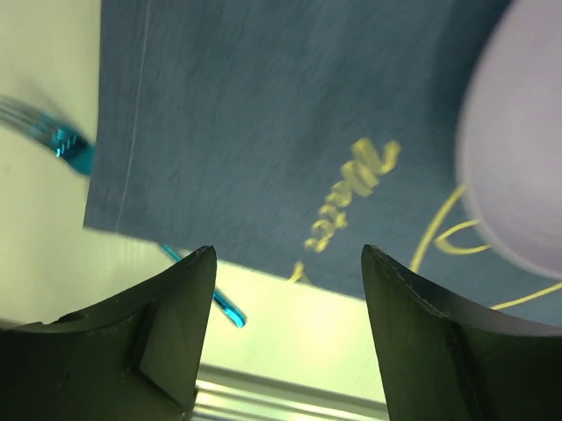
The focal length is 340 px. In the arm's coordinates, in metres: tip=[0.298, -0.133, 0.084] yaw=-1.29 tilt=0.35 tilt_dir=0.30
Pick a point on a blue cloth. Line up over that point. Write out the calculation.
Blue cloth: pixel (263, 132)
Going straight down, the gripper lands at: (289, 187)
Offset right in the image ≈ -0.014 m
Offset up in the image ≈ 0.035 m
Image right, in the arm's axes = (cos(yaw), sin(yaw)) = (cos(-1.29), sin(-1.29)) = (0.277, -0.961)
Image up, in the arm's axes = (-sin(yaw), cos(yaw)) = (0.961, 0.277)
Move = offset right × image right + offset up × image up = -0.014 × (0.277, -0.961) + 0.035 × (0.961, 0.277) = (0.030, 0.023) m
Target = tip + move = (0.298, -0.133) + (0.030, 0.023) = (0.328, -0.110) m
Length of the move = √(0.030² + 0.023²) = 0.038 m
Lined up to begin with (within 0.02 m)? 0.038 ≥ 0.02, so no
